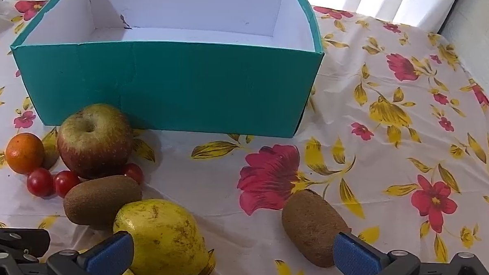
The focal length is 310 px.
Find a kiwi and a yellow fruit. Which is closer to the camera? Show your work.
Kiwi: pixel (310, 222), depth ≈ 23.2 cm
Yellow fruit: pixel (169, 243), depth ≈ 19.1 cm
Compare the depths: 19.1 < 23.2
Closer to the camera: yellow fruit
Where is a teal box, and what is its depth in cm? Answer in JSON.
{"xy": [190, 46], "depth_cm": 22.5}
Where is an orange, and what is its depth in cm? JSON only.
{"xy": [23, 152], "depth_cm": 24.0}
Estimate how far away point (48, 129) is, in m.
0.295
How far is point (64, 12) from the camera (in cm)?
30.1
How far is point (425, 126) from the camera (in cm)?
36.5
